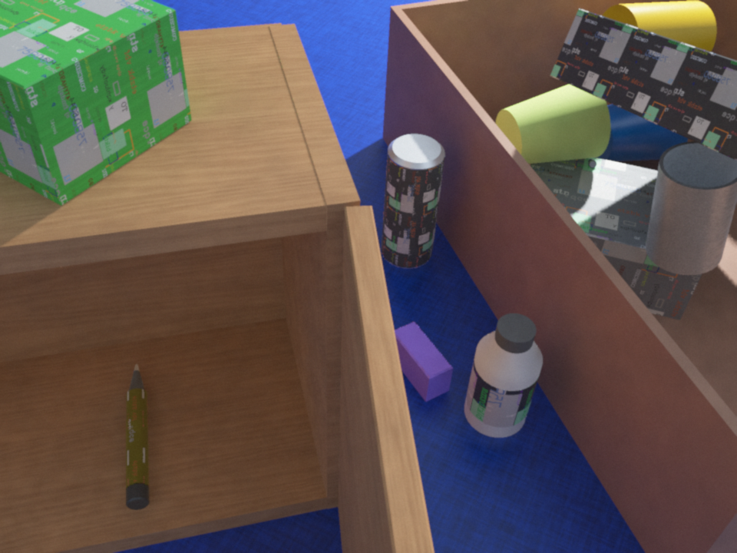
**Question:** Give me the depth of the mug @ [692, 210]. (in inches)
**Answer:** 24.8

**Question:** When you look at this picture and think about how far things are from the camera, which would you say is nearer, the spot at pixel [166, 544] or the can @ [411, 200]?
**Answer:** spot at pixel [166, 544]

**Question:** Camera distance of the spot at pixel [420, 160]? (in inches)
**Answer:** 27.7

